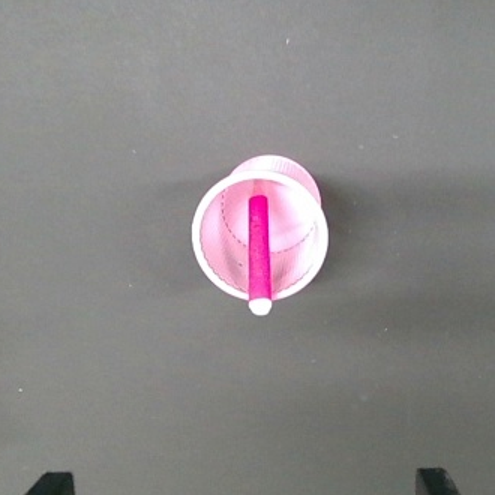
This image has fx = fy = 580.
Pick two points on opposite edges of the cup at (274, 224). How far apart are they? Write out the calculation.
Physical size ≈ 9.4 cm
Opposite edges: (207, 277), (317, 191)
Apparent size = √((317 - 207)² + (277 - 191)²) = 140 px
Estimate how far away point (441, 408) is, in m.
0.54
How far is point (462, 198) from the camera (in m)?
0.47
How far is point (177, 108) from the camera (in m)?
0.45
